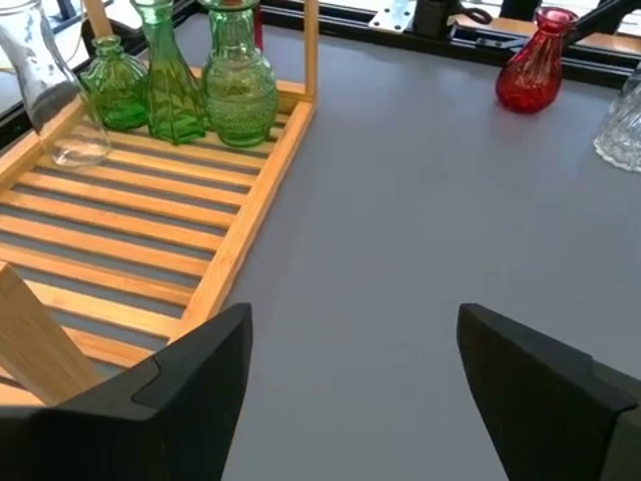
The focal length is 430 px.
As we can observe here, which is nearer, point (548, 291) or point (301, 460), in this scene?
point (301, 460)

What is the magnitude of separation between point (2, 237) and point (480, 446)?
1.263 feet

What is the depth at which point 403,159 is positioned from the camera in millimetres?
431

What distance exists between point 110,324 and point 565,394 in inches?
11.59

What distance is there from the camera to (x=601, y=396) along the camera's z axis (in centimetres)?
6.2

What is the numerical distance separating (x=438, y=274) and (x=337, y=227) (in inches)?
3.57

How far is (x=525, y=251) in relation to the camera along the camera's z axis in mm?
356

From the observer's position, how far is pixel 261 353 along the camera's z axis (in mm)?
287

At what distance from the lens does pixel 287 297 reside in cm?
31.7

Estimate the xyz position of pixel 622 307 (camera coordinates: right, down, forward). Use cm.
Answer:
(22.5, 5.0, 32.2)

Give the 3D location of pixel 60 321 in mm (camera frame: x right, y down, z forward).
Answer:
(-180, 56, 294)

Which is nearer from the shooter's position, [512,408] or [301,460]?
[512,408]

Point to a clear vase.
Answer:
(40, 72)

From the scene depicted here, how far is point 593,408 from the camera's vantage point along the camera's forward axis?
61 mm

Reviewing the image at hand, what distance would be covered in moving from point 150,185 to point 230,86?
0.376 feet

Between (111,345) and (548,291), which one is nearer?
(111,345)

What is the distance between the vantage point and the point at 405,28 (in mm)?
599

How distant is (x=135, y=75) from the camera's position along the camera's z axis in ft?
1.407
